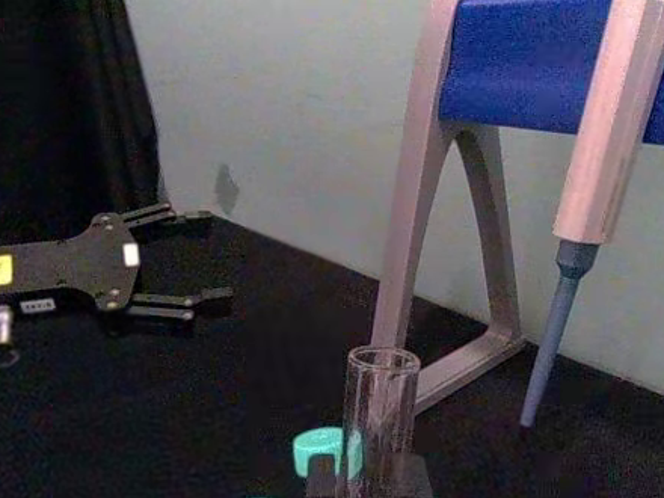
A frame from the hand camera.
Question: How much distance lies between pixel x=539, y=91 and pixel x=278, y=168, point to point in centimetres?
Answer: 47.1

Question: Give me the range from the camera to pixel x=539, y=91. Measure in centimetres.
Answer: 30.4

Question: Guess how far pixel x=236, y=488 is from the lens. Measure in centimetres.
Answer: 35.8

